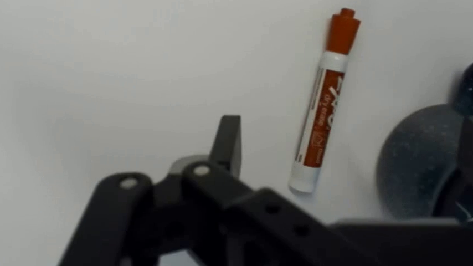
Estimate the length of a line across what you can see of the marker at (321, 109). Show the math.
Actual size ≈ 12.6 cm
Opposite edges: (300, 190), (348, 9)
Apparent size = √((348 − 300)² + (190 − 9)²) = 187 px
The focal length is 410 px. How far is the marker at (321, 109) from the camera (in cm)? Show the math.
Distance = focal length × actual size / apparent size = 410 × 12.6 / 187 = 27.6 cm
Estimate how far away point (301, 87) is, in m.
0.271
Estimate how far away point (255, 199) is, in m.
0.094
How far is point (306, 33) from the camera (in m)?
0.266
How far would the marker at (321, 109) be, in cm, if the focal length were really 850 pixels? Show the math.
Distance = focal length × actual size / apparent size = 850 × 12.6 / 187 = 57.3 cm
